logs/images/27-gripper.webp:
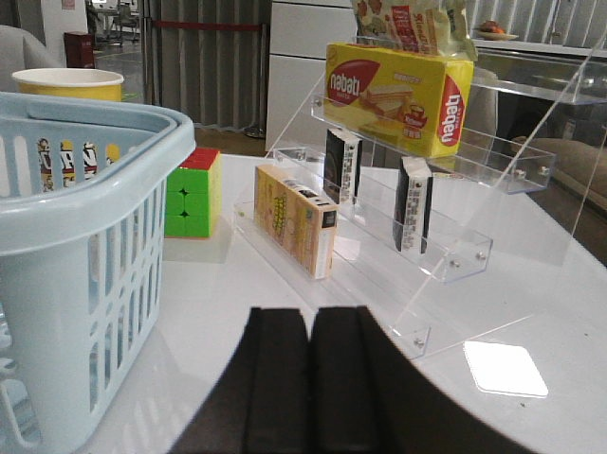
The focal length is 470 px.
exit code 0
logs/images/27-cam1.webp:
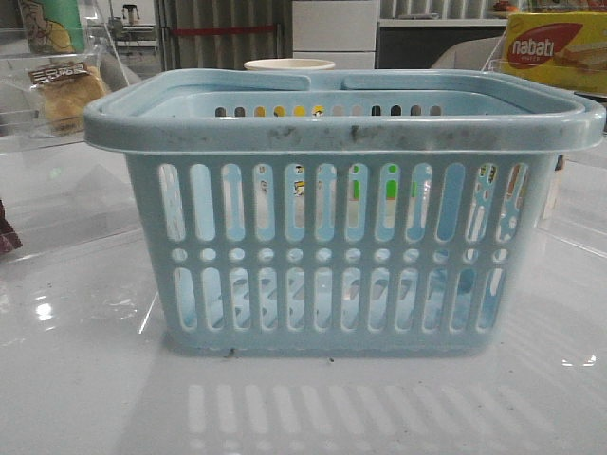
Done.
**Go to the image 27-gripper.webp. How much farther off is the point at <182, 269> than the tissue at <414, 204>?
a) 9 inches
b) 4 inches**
b

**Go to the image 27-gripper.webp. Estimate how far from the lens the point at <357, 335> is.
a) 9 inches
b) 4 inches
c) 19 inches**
b

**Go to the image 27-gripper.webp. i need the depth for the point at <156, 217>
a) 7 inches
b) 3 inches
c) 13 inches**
c

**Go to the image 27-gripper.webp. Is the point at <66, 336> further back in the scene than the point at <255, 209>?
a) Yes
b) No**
b

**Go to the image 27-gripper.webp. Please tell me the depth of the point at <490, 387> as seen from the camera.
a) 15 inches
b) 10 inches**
a

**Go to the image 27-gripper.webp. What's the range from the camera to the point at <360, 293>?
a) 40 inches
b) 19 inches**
b

